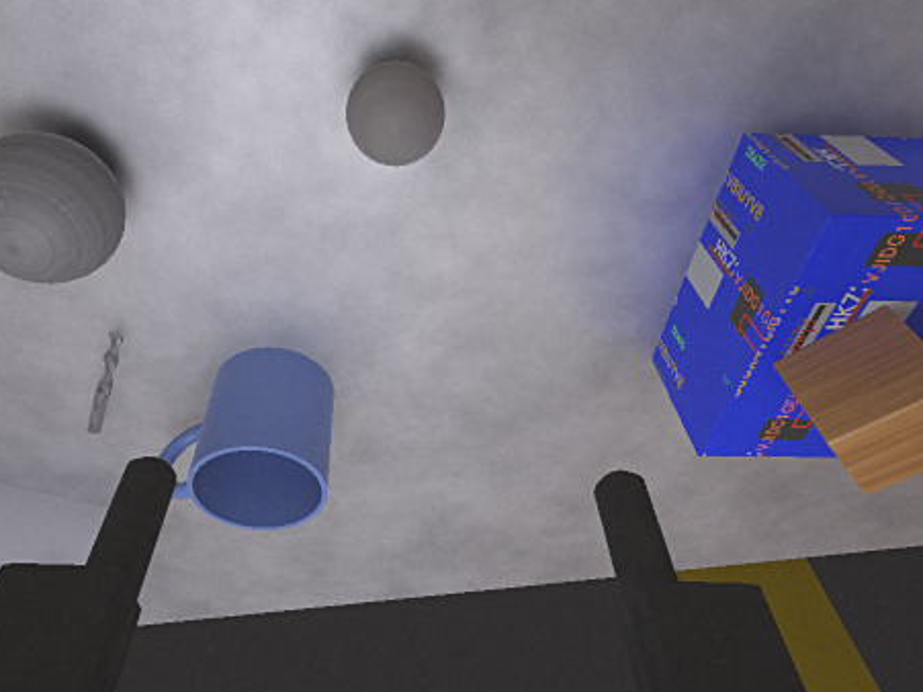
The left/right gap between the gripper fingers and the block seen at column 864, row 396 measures 19.2 cm to the right.
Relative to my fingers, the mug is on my left.
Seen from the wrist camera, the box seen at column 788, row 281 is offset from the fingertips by 16.7 cm to the right.
